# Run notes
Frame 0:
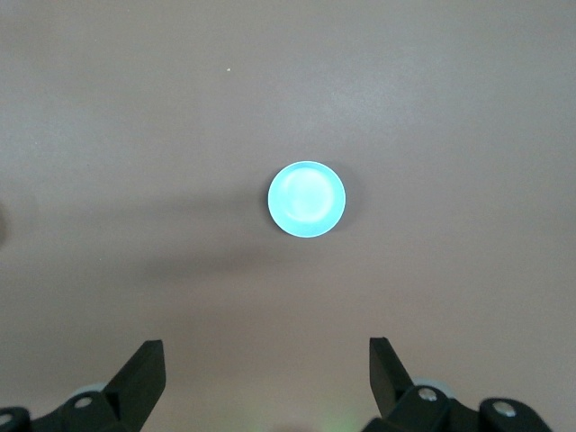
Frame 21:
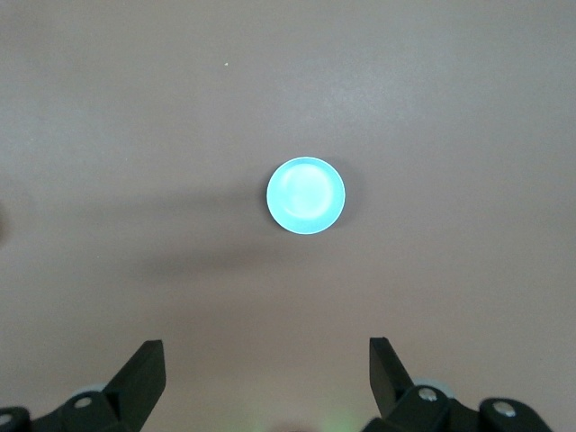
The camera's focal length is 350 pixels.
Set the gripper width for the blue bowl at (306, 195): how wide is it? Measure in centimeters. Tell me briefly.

About 12.8 centimetres.

